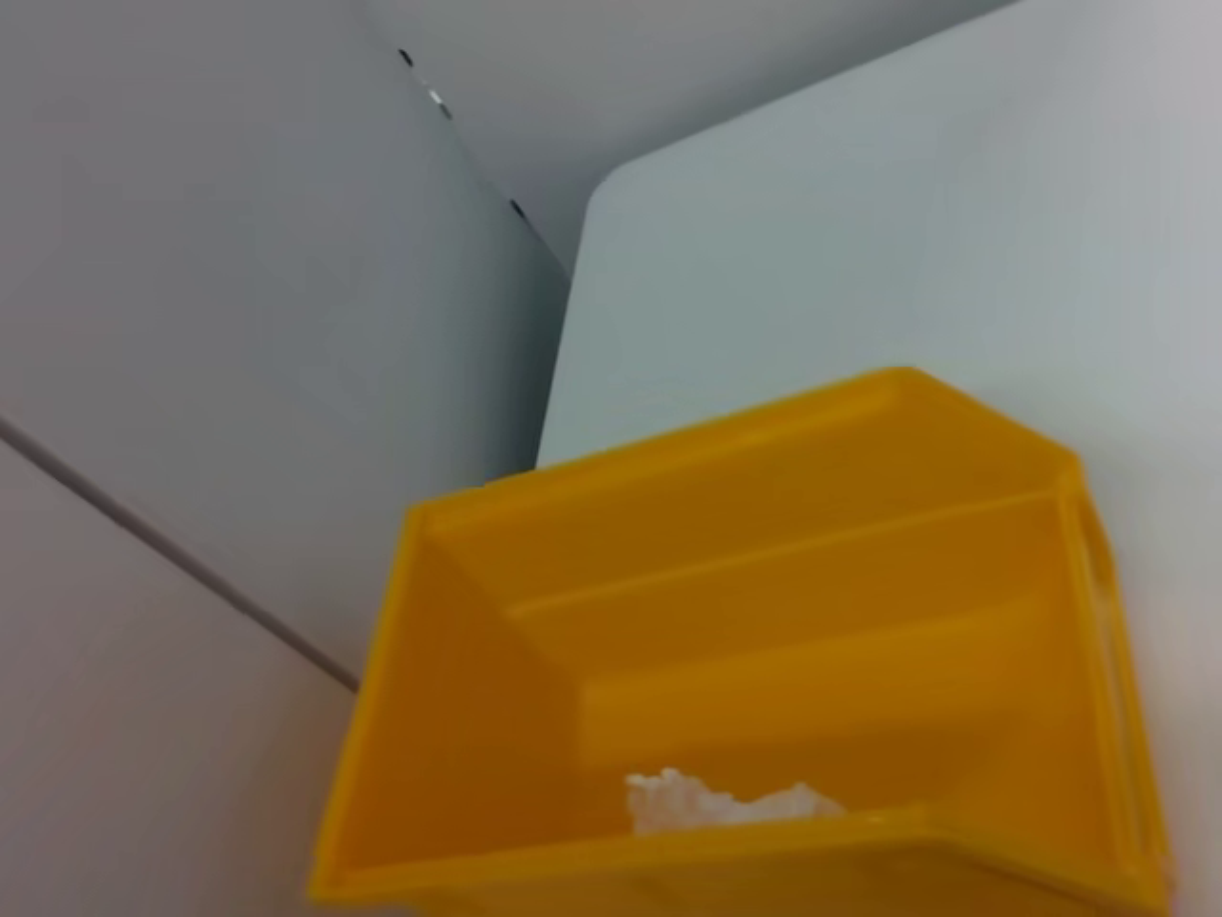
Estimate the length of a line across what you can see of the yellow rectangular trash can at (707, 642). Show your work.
Actual size: about 22.9 cm
Endpoints: (375, 642), (1125, 642)
Apparent size = 1125 - 375 = 750 px
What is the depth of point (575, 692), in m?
0.47
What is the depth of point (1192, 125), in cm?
49.1
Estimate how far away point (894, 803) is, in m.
0.38
